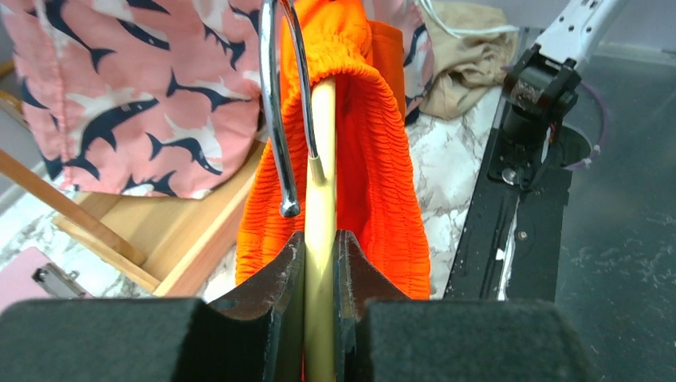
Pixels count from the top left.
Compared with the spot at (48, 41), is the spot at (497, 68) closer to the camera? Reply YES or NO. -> NO
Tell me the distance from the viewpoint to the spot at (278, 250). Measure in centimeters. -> 17.4
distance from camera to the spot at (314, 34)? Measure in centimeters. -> 18.2
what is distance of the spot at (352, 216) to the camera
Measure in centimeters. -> 20.7
